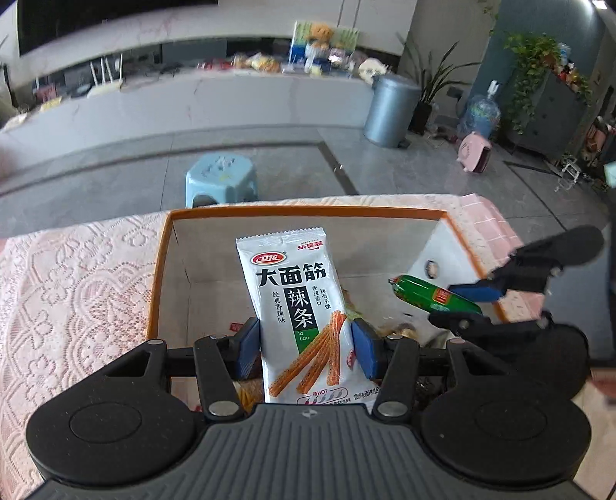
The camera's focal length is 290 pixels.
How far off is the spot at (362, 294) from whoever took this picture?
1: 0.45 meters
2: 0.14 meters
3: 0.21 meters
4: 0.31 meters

4

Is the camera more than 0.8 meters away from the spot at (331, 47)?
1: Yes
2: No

1

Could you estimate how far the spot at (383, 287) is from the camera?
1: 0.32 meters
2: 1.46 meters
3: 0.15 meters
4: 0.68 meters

1

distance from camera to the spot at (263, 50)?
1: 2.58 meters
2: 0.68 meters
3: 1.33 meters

3

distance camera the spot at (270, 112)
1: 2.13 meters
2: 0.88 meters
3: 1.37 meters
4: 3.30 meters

3

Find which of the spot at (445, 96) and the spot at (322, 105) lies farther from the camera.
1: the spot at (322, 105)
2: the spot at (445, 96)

2

